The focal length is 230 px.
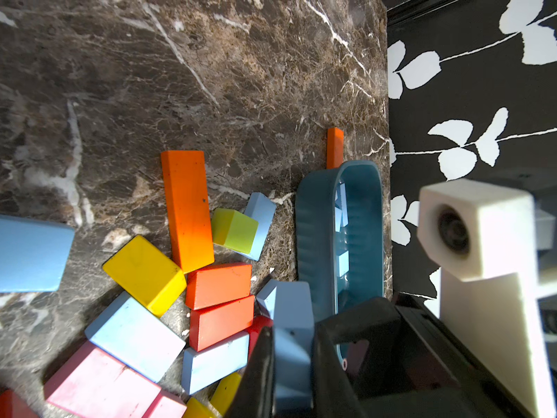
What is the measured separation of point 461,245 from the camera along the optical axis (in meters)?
0.07

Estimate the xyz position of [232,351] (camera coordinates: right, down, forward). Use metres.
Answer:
(-0.042, 0.122, 0.221)

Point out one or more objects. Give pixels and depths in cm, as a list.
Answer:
- blue bar [291, 318]: 8.0 cm

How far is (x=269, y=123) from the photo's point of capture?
0.876 feet

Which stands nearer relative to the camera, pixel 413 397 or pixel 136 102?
pixel 413 397

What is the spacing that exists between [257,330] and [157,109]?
0.666ft

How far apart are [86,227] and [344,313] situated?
0.16 metres

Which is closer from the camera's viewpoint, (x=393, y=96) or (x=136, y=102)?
(x=136, y=102)

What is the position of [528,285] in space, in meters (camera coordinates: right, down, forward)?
(0.071, 0.020, 0.064)

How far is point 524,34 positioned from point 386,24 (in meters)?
0.28

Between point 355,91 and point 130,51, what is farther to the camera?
point 355,91

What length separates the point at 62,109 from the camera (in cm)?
14.0

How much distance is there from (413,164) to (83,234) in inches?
27.36

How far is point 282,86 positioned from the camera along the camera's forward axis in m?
0.28

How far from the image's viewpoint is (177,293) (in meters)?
0.18

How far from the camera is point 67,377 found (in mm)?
136

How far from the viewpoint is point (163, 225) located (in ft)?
0.61

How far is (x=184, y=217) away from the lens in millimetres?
182
